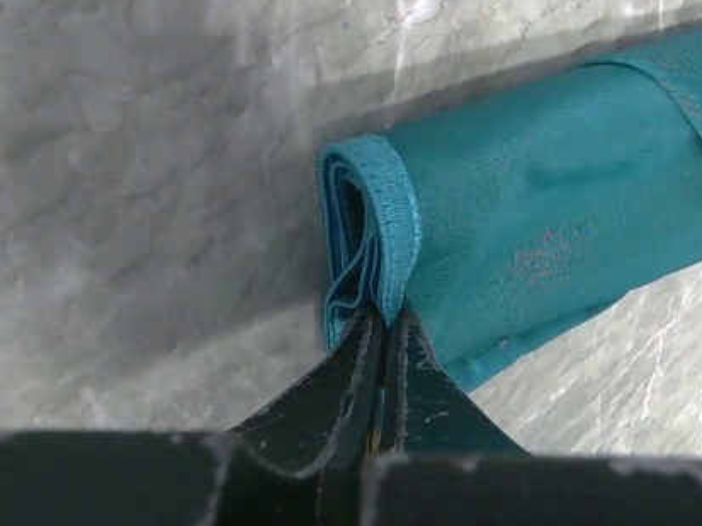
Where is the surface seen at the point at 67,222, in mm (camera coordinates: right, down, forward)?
(-51, -7, 126)

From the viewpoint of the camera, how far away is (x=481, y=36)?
14.6 centimetres

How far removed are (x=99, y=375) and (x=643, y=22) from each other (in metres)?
0.16

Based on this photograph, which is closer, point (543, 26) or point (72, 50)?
point (72, 50)

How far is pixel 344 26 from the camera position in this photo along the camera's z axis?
0.13 meters

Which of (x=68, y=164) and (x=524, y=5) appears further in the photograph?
(x=524, y=5)

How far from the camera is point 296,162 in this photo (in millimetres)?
141

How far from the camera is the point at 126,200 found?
12.9 cm

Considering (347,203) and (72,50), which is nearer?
(72,50)

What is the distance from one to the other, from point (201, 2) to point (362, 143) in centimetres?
3.9

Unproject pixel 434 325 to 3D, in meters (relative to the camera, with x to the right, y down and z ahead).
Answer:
(0.020, 0.015, 0.160)

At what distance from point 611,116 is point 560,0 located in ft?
0.10

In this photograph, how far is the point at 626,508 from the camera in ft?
0.10

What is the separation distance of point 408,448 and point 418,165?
0.08 meters

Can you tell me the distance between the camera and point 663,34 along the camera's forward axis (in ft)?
0.56

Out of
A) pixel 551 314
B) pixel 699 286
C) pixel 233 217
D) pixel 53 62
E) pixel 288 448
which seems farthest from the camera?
pixel 699 286

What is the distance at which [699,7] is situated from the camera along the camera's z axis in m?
0.17

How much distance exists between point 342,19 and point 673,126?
9.6 cm

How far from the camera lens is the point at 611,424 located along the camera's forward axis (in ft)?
0.87

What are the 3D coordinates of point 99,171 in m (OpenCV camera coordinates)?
(-0.045, -0.017, 0.123)

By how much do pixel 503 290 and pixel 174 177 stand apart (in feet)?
0.28

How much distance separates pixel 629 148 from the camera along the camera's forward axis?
0.536 feet

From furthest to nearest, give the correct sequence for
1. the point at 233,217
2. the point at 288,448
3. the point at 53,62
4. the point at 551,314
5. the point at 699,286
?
1. the point at 699,286
2. the point at 551,314
3. the point at 233,217
4. the point at 53,62
5. the point at 288,448
